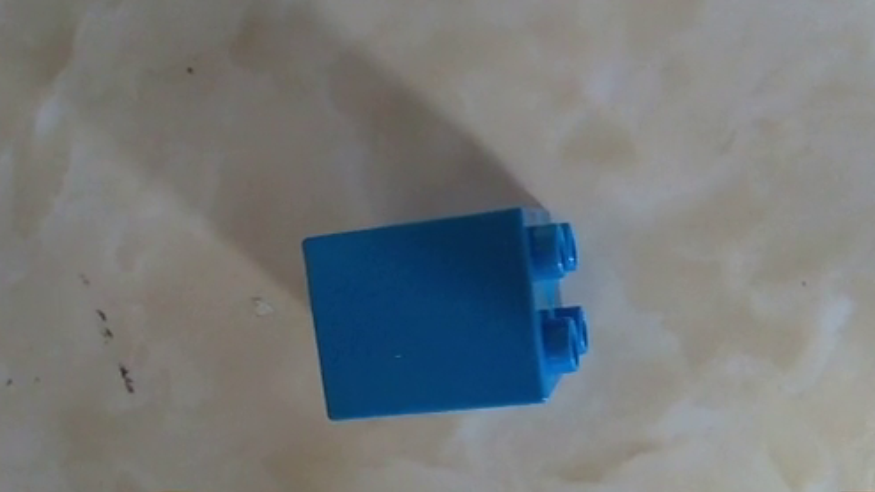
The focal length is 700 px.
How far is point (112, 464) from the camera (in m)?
0.165
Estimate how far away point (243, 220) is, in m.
0.154
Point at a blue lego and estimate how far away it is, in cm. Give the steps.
Position in the image: (443, 315)
Endpoints: (436, 220), (461, 410)
Size in the image = √((461 − 436)² + (410 − 220)²) = 192 px
Actual size ≈ 3.1 cm
Depth = focal length × actual size ÷ size in the image = 700 × 3.1 ÷ 192 = 11.3 cm
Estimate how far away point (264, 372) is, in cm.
15.6
